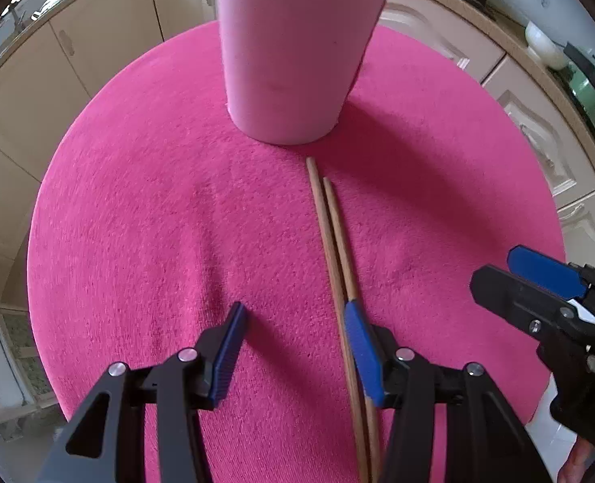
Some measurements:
Input: The spot at pixel (x=123, y=94) closer than the spot at pixel (x=480, y=353)?
Output: no
Input: Estimate, in the real 3D scene, the distance from the pink round mat at (x=150, y=216) to the pale pink cup at (x=292, y=55). Use meters. Use a full sentence.
Output: As the crow flies, the pink round mat at (x=150, y=216) to the pale pink cup at (x=292, y=55) is 0.115 meters.
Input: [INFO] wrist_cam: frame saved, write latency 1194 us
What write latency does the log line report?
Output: The log line reports a write latency of 1194 us.
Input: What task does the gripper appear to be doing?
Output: Picking up thin sticks
Input: What's the depth to the pink round mat at (x=150, y=216) (meters)? Use a full sentence.
Output: From the viewpoint of this photo, the pink round mat at (x=150, y=216) is 0.127 meters away.
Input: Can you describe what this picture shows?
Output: A black gripper with blue-padded fingers reaches toward a pair of thin brown sticks on a round pink surface, with a pink cup at the top, another gripper at the right and kitchen cabinets behind.
Input: I need to know which of the spot at pixel (x=466, y=178) and the pale pink cup at (x=292, y=55) is farther from the camera. Use a full sentence.
Output: As for the spot at pixel (x=466, y=178) and the pale pink cup at (x=292, y=55), the farther away is the spot at pixel (x=466, y=178).
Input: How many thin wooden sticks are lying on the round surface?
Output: Two
